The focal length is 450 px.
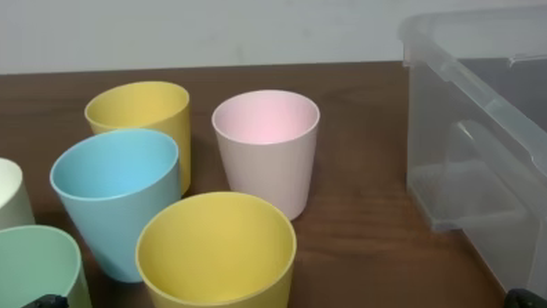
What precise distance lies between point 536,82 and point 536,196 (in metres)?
0.19

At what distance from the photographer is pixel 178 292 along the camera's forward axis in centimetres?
24.6

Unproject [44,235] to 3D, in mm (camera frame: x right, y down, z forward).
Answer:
(-116, 41, 226)

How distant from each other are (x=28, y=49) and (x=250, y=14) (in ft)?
0.96

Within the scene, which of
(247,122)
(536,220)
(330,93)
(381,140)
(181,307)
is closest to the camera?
(181,307)

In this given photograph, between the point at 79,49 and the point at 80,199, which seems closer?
the point at 80,199

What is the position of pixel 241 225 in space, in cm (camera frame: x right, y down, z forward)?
(-1.8, 3.9, 24.6)

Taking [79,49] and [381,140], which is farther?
[79,49]

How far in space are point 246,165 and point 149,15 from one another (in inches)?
13.23

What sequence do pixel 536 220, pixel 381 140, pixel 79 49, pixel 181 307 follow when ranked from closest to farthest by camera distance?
pixel 181 307 < pixel 536 220 < pixel 381 140 < pixel 79 49

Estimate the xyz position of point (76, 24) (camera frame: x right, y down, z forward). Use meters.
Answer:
(-0.248, -0.163, 0.564)

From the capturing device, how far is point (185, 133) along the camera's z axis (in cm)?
35.5

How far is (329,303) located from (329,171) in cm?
13.9

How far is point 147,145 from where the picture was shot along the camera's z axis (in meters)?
0.32

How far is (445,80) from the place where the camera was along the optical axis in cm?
26.1

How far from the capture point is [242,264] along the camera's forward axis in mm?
257

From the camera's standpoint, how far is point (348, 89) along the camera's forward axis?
0.53 metres

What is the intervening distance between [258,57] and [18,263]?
416 mm

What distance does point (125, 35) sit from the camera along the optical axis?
1.876 ft

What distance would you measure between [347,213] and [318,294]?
83mm

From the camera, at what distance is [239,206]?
0.24 m

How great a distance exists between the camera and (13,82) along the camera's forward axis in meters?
0.58

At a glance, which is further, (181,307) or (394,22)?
(394,22)
